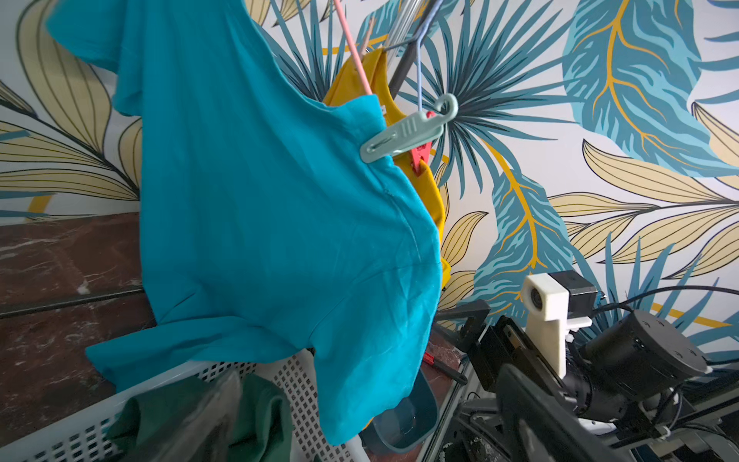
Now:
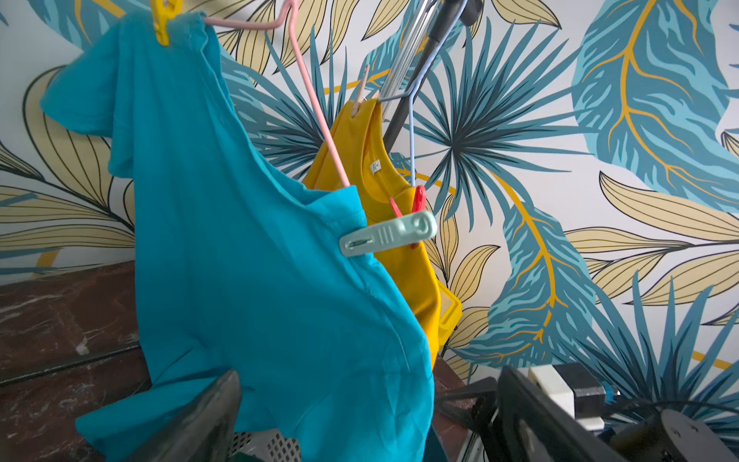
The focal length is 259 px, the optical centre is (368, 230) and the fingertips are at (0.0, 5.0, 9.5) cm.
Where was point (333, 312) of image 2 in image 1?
[349, 221]
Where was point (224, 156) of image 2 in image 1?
[244, 74]
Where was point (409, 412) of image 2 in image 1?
[420, 294]
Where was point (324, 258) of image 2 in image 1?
[343, 168]
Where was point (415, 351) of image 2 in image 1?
[427, 242]
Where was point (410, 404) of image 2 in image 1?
[420, 287]
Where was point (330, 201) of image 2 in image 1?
[354, 107]
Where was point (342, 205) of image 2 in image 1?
[365, 110]
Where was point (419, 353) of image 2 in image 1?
[430, 243]
